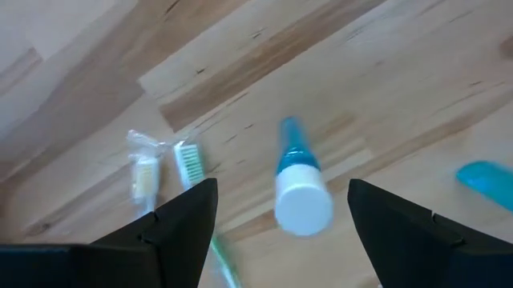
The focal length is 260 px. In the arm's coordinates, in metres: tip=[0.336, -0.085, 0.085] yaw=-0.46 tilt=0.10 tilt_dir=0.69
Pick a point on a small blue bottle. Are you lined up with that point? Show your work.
Small blue bottle: at (298, 180)
Spot straight below the gripper: (282, 191)
Gap right in the picture ~ 0.005 m
Gap up in the picture ~ 0.007 m
Picture right, in the arm's axes = (cos(yaw), sin(yaw)) = (cos(-0.46), sin(-0.46)) = (0.896, -0.444)
Picture up, in the arm's axes = (-sin(yaw), cos(yaw)) = (0.444, 0.896)
Move = gap right * picture right + gap up * picture up = 0.005 * (0.896, -0.444) + 0.007 * (0.444, 0.896) = (0.008, 0.004) m
Goal = tip + move = (0.336, -0.085) + (0.008, 0.004) = (0.344, -0.081) m
Length of the move = sqrt(0.008**2 + 0.004**2) = 0.009 m
Lined up (within 0.02 m)? 0.009 < 0.02, so yes
